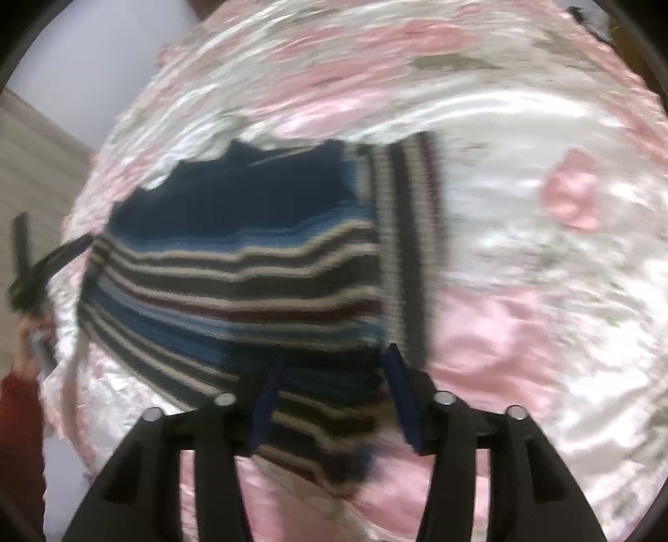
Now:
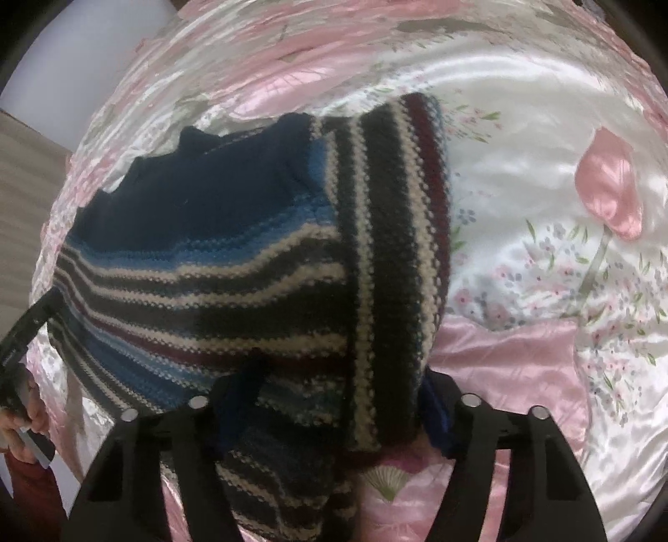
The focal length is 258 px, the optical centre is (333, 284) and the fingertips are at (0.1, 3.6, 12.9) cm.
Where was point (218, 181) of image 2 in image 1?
[274, 186]
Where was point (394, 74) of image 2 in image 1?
[410, 110]
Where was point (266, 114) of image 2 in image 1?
[305, 135]
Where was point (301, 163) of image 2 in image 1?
[343, 178]
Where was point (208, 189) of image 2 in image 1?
[265, 191]
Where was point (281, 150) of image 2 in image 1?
[325, 167]
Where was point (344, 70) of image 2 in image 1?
[370, 103]
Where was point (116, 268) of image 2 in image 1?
[173, 251]
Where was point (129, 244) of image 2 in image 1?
[185, 231]
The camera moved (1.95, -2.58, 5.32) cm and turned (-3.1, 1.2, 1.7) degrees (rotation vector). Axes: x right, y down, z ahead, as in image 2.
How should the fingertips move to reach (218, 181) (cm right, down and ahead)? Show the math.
In image 1: (274, 186)
Lens distortion: too large to triangulate
Depth by eye ≈ 15.5 cm
Right of the camera ≈ -7.9 cm
Down from the camera ≈ -7.1 cm
Offset = (right, down, depth) - fingertips = (-7.9, -7.1, 15.5) - (0.1, 3.6, 12.9) = (-8.0, -10.7, 2.6) cm
Between the fingers? no
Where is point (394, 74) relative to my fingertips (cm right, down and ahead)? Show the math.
In image 1: (410, 110)
Lens distortion: too large to triangulate
Depth by eye ≈ 14.1 cm
Right of the camera ≈ 4.6 cm
Down from the camera ≈ -15.8 cm
Offset = (right, down, depth) - fingertips = (4.6, -15.8, 14.1) - (0.1, 3.6, 12.9) = (4.5, -19.4, 1.2) cm
Between the fingers? no
